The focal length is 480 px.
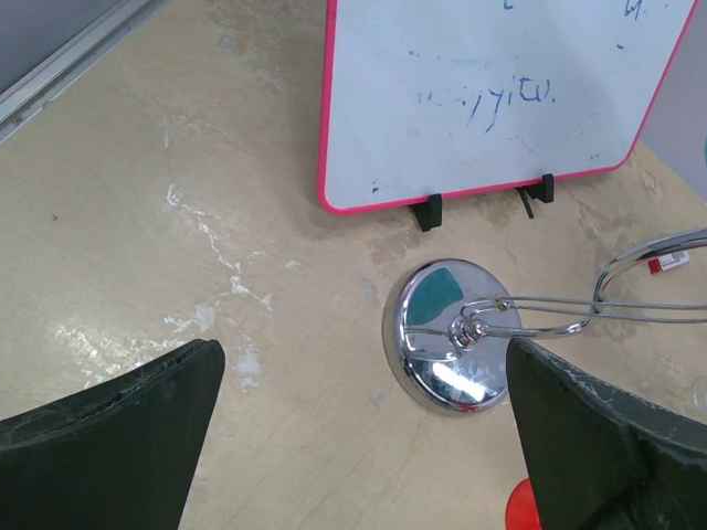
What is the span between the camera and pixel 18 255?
0.336 m

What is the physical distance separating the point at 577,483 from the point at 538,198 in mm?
460

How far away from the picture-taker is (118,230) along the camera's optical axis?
0.364 metres

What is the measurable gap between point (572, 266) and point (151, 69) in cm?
47.2

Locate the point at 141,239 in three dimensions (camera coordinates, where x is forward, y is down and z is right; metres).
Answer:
(0.367, -0.019, -0.158)

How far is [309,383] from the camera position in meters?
0.385

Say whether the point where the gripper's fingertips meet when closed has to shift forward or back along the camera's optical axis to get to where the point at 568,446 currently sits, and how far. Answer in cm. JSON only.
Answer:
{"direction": "back", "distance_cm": 5.2}

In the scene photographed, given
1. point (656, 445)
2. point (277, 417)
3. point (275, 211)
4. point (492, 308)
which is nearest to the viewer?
point (656, 445)

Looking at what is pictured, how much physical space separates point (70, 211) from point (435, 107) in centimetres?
28.8

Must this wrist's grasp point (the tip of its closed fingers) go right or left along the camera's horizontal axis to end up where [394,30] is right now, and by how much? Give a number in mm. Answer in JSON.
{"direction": "right", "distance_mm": 27}

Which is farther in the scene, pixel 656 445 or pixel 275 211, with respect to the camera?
pixel 275 211

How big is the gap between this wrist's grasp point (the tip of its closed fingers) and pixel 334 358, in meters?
0.256

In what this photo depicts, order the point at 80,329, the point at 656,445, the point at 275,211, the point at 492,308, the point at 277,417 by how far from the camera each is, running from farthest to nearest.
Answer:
1. the point at 492,308
2. the point at 275,211
3. the point at 277,417
4. the point at 80,329
5. the point at 656,445

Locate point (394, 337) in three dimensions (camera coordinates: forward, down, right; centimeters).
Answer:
(40.9, 6.3, 3.7)

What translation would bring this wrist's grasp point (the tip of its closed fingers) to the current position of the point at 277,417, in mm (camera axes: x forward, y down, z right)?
(221, 91, -61)

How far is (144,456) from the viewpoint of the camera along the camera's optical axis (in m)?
0.103

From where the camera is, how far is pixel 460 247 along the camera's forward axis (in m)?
0.478

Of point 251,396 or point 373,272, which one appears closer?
point 251,396

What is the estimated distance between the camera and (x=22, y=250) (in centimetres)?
33.7

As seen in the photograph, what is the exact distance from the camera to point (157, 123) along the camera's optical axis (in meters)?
0.397

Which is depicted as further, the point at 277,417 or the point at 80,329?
the point at 277,417

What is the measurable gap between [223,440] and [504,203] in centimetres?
36.8

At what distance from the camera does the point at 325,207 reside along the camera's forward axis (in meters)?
0.392

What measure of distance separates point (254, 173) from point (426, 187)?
0.501ft

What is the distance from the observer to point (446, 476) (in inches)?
16.02

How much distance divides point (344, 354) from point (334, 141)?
6.84 inches

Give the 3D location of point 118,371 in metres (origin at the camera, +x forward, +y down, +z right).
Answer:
(0.338, 0.074, -0.162)
